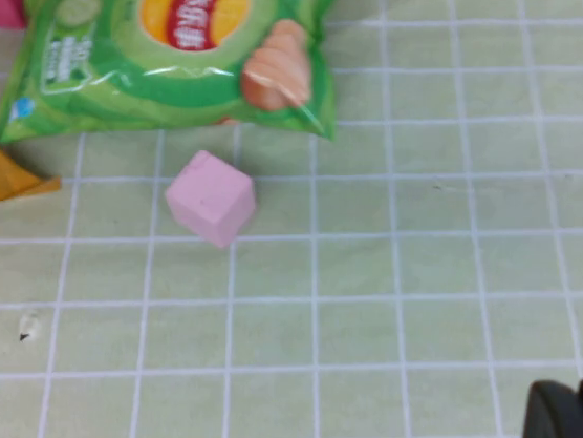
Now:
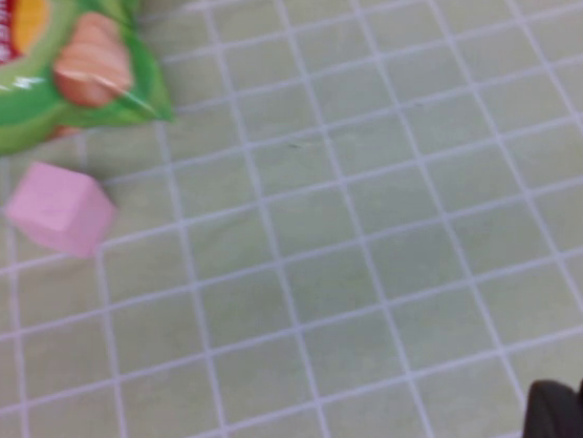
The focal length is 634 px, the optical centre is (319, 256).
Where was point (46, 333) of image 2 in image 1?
[174, 308]
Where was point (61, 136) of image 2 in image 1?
[221, 124]
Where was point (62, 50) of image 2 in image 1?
[255, 52]
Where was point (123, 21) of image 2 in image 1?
[311, 31]
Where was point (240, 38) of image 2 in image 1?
[407, 65]
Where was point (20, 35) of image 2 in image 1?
[217, 24]
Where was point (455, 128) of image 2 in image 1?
out of view
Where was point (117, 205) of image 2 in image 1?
[259, 203]
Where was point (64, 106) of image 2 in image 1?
[239, 103]
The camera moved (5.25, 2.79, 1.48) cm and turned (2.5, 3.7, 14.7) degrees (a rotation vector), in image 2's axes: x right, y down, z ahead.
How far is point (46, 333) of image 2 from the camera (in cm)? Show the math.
Match in image 1: (174, 308)
Lens distortion: small
Without the rotation = (174, 308) rotated by (-2.5, -3.7, -14.7) degrees = (152, 378)
Disparity in x = 152 - 46 = 106 px
Pixels from centre = 152 - 319 = -167 px
Depth = (focal length * move right - pixels from centre * move ahead) / disparity = (634 * 5.25 - (-167) * 1.48) / 106 = (3328.5 - (-247.16)) / 106 = 3575.66 / 106 = 33.7 cm
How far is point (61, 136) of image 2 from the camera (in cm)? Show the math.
Match in image 1: (221, 124)
Lens distortion: small
Without the rotation = (221, 124) rotated by (-2.5, -3.7, -14.7) degrees = (153, 185)
Disparity in x = 153 - 61 = 92 px
Pixels from centre = 153 - 319 = -166 px
Depth = (focal length * move right - pixels from centre * move ahead) / disparity = (634 * 5.25 - (-166) * 1.48) / 92 = (3328.5 - (-245.68)) / 92 = 3574.18 / 92 = 38.8 cm
